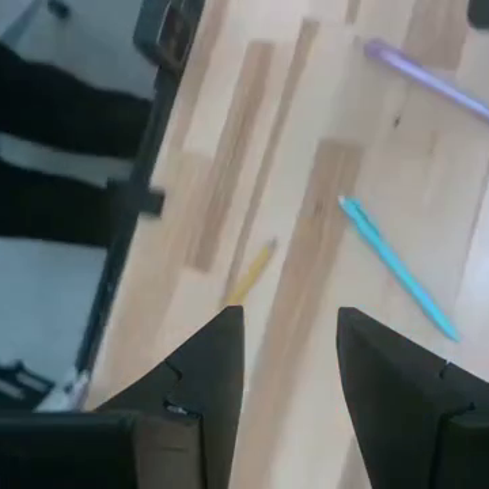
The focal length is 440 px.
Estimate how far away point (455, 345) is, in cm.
32.8
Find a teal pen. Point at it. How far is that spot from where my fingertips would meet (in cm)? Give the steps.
Where the fingertips would meet: pixel (291, 322), depth ≈ 10.9 cm
Teal pen: pixel (349, 204), depth ≈ 35.4 cm
Forward = object depth - fingertip depth = 35.4 - 10.9 = 24.5 cm
Right of the fingertips ≈ 7.1 cm
Down from the fingertips ≈ -5.3 cm
Straight-line distance = sqrt(forward^2 + right^2 + down^2) = sqrt(24.5^2 + 7.1^2 + (-5.3)^2) = 26.1 cm
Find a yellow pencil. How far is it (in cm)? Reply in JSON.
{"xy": [246, 283], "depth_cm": 37.2}
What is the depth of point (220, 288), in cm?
37.8
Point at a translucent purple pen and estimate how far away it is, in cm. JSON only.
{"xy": [379, 49], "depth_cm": 36.4}
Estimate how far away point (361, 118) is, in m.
0.363
